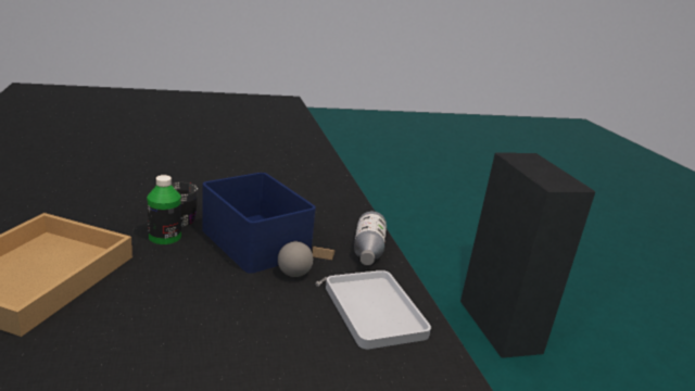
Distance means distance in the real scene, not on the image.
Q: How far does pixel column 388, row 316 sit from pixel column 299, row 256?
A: 213 millimeters.
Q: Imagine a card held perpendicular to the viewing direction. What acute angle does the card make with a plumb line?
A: 24 deg.
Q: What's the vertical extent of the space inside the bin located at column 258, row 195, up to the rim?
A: 112 millimeters.
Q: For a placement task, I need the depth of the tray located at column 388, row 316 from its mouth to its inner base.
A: 16 millimeters.
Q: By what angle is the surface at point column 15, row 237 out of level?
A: 89 deg.
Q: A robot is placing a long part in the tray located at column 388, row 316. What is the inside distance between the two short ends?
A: 198 millimeters.
